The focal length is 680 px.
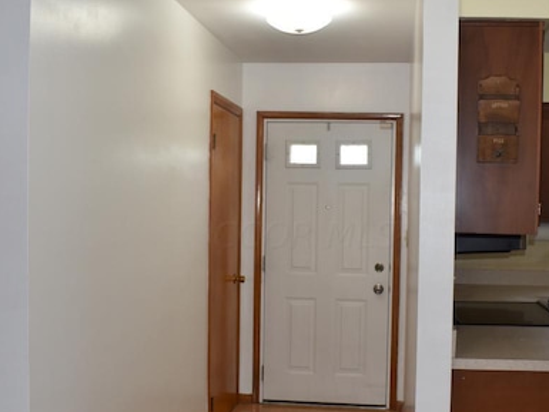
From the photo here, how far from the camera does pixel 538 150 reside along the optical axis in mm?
2469

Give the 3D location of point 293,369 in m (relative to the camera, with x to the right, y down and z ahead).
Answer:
(0.13, 1.19, 4.87)

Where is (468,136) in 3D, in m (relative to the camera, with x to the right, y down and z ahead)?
(0.72, -0.26, 2.49)

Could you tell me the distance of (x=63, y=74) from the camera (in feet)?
7.35

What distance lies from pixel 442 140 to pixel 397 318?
8.73 ft

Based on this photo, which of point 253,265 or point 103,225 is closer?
point 103,225

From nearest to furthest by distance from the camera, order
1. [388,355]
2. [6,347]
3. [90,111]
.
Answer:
[6,347] < [90,111] < [388,355]

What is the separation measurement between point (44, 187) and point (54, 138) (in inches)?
6.6

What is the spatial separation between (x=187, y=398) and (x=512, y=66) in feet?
7.70

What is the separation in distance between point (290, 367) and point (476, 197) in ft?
8.95

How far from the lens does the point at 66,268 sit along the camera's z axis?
2.28 m

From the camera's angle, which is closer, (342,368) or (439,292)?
(439,292)

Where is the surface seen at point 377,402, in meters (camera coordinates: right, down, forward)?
(0.73, 1.41, 4.77)

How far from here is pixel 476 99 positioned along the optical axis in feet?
8.19

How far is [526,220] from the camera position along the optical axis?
8.11 ft

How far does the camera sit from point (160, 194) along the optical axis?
3179 millimetres

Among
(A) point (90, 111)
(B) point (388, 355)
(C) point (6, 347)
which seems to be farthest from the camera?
(B) point (388, 355)

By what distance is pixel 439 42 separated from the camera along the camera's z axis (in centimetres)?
225

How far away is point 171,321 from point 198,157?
96cm

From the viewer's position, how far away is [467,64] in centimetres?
251

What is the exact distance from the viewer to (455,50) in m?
2.24

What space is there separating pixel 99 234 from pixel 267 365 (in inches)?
104

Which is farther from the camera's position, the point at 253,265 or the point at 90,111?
the point at 253,265
